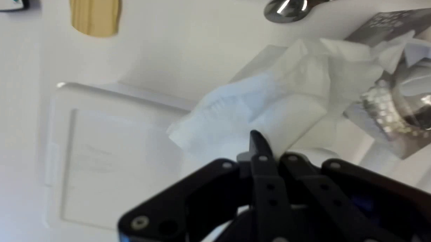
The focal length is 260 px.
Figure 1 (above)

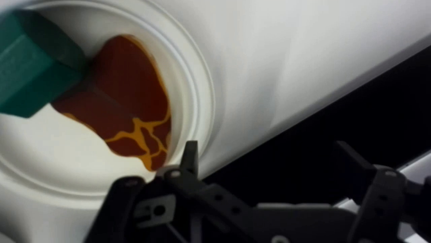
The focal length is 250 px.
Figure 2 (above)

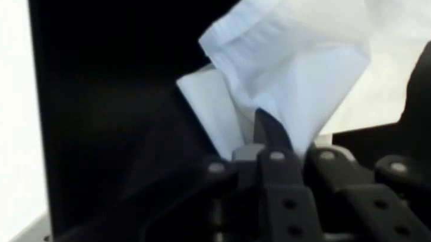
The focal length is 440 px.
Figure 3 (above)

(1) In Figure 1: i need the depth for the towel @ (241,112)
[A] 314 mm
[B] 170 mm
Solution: B
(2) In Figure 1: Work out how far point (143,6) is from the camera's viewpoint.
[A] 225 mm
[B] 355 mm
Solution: B
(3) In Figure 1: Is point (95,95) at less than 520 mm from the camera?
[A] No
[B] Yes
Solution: B
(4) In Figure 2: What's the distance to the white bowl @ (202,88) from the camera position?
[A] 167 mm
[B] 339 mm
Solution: A
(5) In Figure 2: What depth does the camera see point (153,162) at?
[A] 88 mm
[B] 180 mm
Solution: B
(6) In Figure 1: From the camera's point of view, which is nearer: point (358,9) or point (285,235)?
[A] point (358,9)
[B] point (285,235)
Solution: B
